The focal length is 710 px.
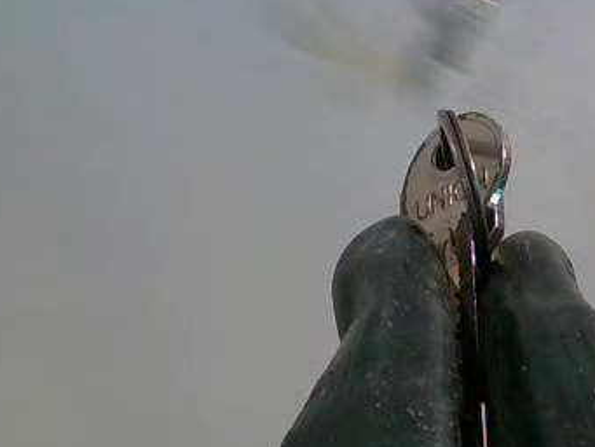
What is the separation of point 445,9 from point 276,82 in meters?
0.122

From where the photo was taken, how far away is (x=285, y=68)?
0.480m

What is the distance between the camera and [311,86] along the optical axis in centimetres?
48.0

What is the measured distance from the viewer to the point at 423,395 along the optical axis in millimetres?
65

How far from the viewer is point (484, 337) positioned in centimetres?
7.9

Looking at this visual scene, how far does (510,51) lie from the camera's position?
1.471ft

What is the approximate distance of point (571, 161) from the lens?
1.521ft

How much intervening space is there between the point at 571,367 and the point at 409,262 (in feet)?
0.083

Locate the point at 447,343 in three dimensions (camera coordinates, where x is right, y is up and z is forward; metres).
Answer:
(0.016, -0.013, 0.074)

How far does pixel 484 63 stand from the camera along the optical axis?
1.487 ft

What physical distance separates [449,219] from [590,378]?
3.4 cm

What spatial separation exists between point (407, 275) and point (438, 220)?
15 millimetres

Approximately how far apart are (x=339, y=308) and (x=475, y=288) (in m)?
0.017

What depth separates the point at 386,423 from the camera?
6.1 centimetres

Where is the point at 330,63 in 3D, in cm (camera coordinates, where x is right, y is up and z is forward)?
(2.2, 10.6, 47.3)

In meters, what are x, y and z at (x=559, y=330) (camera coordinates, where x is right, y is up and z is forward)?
(0.026, -0.011, 0.068)

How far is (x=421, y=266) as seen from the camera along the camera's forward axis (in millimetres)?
84

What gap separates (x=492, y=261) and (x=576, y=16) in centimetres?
40.7
